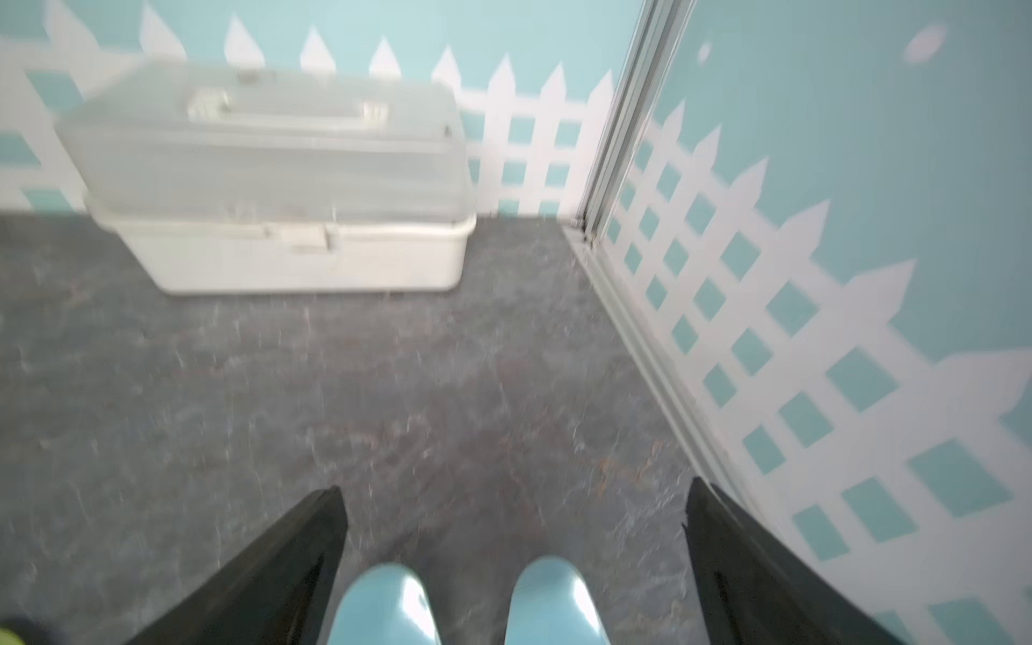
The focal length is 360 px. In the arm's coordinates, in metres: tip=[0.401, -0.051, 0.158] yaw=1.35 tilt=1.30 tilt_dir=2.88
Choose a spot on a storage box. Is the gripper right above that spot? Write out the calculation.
Storage box: pixel (263, 180)
Where the gripper would land: (468, 631)
Offset right in the picture ≈ -0.173 m
Offset up in the picture ≈ 0.210 m
Picture right, in the arm's axes = (cos(yaw), sin(yaw)) = (cos(1.35), sin(1.35)) = (0.219, 0.976)
Picture up, in the arm's axes = (-sin(yaw), cos(yaw)) = (-0.976, 0.219)
Move = offset right × picture right + offset up × picture up = -0.173 × (0.219, 0.976) + 0.210 × (-0.976, 0.219) = (-0.243, -0.123) m
Target = tip + move = (0.401, -0.051) + (-0.243, -0.123) = (0.158, -0.174) m
Length of the move = √((-0.243)² + (-0.123)²) = 0.272 m
Lined up (within 0.02 m)? 0.272 ≥ 0.02, so no
